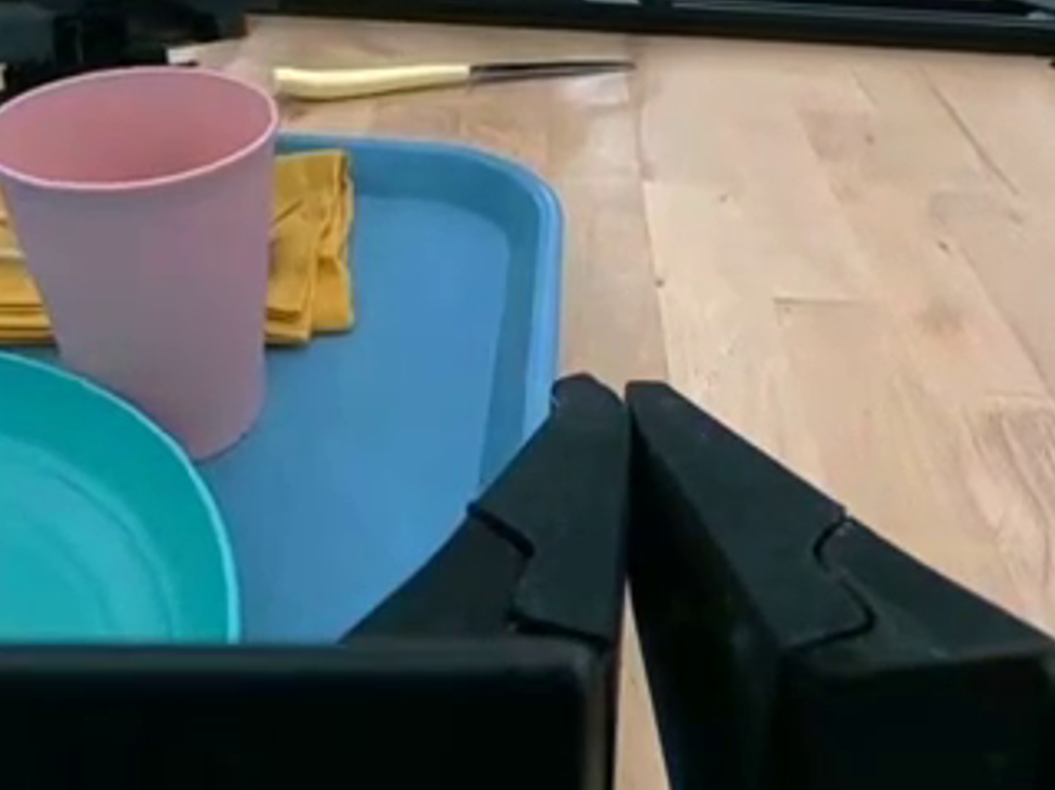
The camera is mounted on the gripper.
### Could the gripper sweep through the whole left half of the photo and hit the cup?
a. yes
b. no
a

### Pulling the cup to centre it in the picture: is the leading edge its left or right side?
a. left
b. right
b

